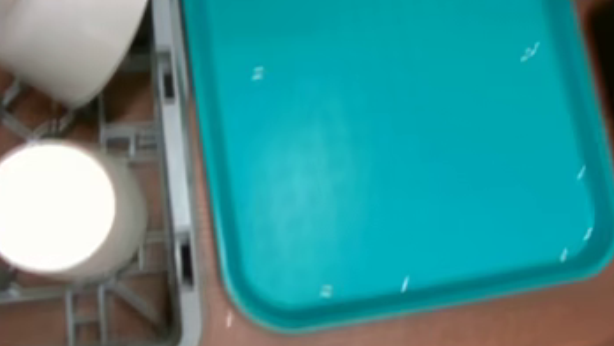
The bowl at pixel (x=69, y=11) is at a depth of 10.7 inches.
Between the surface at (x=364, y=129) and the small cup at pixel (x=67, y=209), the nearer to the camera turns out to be the small cup at pixel (x=67, y=209).
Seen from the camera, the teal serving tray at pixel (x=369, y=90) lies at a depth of 16.8 inches.
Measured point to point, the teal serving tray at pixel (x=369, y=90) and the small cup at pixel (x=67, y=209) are 9.4 inches apart.
